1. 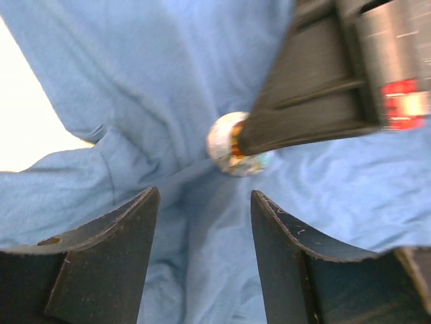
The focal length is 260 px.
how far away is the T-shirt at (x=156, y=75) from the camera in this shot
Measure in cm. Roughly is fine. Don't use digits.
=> Twenty-two centimetres.
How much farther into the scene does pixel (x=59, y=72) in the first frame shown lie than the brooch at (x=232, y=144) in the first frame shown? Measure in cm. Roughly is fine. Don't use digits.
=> Three centimetres.
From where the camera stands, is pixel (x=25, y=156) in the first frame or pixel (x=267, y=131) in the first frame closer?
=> Pixel (x=267, y=131) in the first frame.
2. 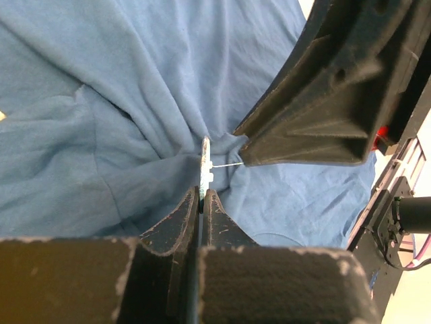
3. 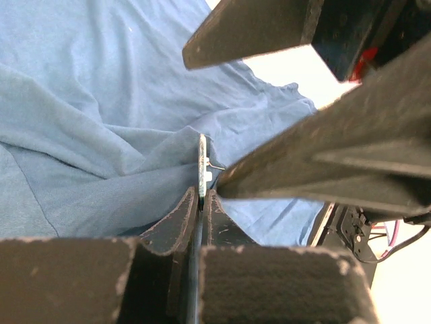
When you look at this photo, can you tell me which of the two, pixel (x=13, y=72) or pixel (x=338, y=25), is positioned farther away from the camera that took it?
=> Pixel (x=13, y=72).
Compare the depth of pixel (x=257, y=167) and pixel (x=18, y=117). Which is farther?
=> Pixel (x=18, y=117).
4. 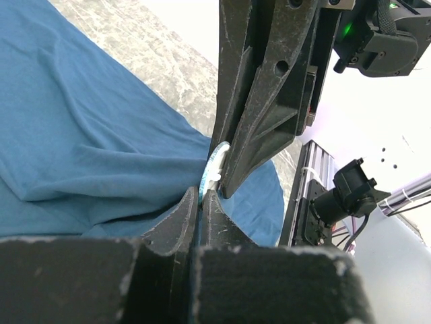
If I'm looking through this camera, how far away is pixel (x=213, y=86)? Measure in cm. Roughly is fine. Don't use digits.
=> Sixty-six centimetres.
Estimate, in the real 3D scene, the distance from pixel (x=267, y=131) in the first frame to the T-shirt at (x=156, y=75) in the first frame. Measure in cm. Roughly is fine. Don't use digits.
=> Twelve centimetres.
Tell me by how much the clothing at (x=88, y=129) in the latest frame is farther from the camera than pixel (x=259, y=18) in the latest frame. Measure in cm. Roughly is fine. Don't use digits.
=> Twenty-two centimetres.
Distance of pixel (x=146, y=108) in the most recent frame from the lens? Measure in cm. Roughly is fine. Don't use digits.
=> Forty-seven centimetres.
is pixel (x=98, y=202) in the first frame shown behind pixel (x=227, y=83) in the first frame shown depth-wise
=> Nope.
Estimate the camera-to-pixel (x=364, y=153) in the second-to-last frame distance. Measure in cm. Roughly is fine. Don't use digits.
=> Eight centimetres.
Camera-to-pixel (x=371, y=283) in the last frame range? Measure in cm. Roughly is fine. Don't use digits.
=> Fifty-three centimetres.
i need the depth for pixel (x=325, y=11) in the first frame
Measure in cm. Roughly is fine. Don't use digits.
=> Eleven centimetres.
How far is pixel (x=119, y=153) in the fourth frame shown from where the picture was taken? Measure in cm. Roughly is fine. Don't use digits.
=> Thirty-eight centimetres.
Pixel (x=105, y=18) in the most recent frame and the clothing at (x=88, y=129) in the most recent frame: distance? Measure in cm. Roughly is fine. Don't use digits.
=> Thirty-five centimetres.
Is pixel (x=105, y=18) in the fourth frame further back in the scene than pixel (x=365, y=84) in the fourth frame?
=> Nope.
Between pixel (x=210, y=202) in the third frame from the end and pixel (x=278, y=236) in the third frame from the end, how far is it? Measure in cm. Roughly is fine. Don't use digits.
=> Eighteen centimetres.
